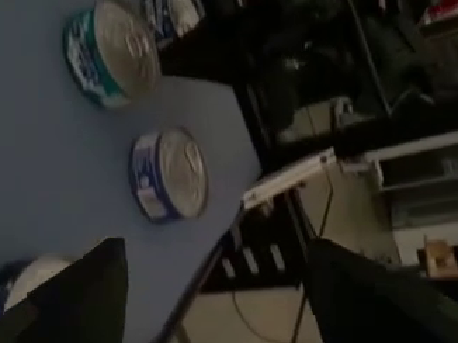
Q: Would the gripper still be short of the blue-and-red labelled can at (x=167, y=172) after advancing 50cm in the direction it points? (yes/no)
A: no
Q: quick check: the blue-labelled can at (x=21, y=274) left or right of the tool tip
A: left
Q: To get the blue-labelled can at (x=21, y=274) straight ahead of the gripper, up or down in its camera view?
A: down
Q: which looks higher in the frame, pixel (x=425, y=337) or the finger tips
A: the finger tips
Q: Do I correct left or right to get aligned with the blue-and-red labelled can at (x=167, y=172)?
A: left
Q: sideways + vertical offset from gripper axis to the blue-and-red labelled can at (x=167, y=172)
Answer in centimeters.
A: 2cm to the left and 7cm down
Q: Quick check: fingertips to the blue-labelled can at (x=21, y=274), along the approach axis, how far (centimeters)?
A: 11cm
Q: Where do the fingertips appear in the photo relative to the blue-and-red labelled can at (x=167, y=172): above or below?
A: below
